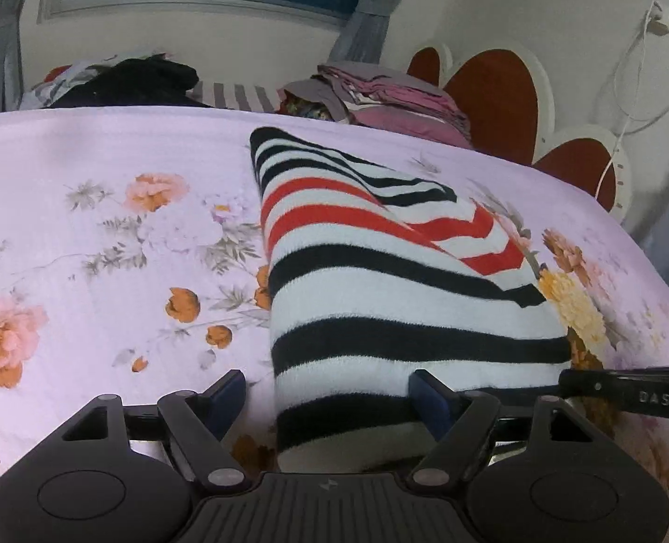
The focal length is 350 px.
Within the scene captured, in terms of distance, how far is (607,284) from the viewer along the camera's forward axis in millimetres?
406

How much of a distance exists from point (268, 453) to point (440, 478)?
0.365 ft

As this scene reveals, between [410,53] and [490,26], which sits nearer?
[490,26]

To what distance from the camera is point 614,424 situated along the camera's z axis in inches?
8.74

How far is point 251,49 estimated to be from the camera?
1479 millimetres

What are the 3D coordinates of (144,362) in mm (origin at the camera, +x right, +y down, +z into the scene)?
(-99, 46, 159)

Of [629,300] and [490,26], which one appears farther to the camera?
[490,26]

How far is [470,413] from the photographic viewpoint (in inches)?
3.36

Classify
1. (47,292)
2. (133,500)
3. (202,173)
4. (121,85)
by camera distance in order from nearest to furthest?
(133,500), (47,292), (202,173), (121,85)

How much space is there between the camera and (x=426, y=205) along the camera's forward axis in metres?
0.28

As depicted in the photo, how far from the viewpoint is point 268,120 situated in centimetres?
43.2

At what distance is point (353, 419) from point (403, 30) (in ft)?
6.75

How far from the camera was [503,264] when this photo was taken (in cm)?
24.3

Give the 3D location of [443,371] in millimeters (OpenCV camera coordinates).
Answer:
(53, 48, 157)

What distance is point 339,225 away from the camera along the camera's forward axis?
0.19 m

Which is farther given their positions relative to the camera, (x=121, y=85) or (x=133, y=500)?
(x=121, y=85)

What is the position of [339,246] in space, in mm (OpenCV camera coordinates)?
(3, -13, 181)

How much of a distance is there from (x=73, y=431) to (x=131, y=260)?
0.17 meters

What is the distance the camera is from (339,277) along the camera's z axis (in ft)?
0.55

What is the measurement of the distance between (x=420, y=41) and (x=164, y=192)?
1943mm

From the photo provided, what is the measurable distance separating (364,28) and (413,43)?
0.33 meters

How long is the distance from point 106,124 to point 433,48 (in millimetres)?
1742

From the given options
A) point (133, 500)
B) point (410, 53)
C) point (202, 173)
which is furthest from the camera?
point (410, 53)
